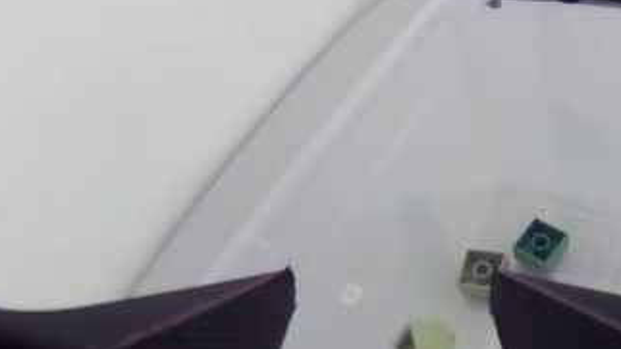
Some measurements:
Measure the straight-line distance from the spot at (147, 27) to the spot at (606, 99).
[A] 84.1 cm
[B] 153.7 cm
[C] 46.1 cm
C
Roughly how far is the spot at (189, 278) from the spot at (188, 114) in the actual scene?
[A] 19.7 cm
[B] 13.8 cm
A
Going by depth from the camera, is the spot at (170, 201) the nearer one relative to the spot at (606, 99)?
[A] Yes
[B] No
B
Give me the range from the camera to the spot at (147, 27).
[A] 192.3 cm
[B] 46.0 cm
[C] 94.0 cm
B
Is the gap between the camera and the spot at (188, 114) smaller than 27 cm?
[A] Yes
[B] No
B
